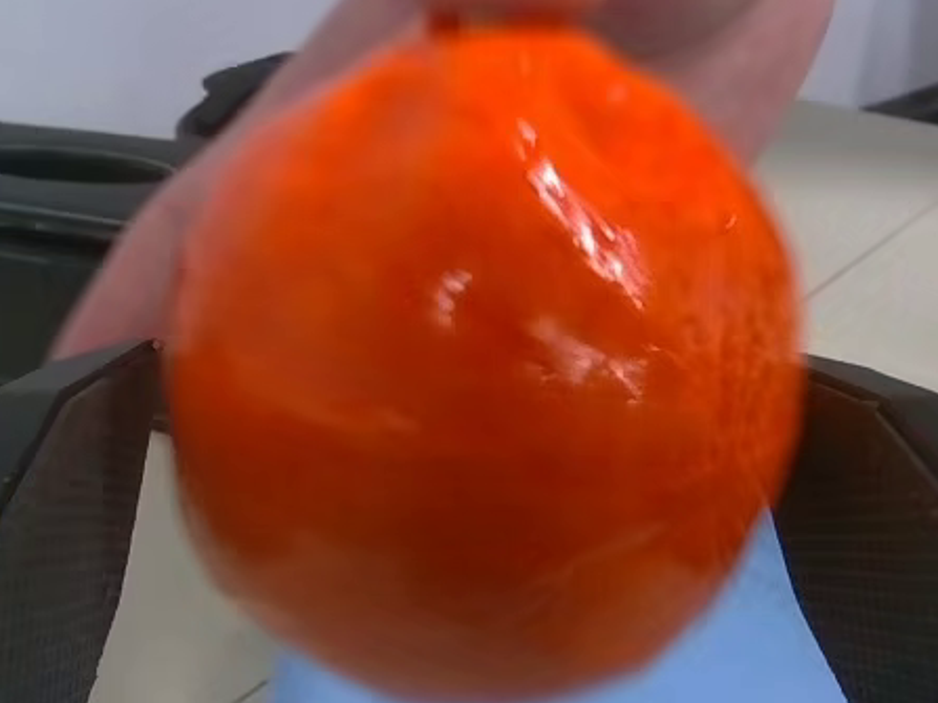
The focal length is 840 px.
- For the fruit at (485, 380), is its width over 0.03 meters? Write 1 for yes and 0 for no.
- 1
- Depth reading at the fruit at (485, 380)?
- ~0.068 meters
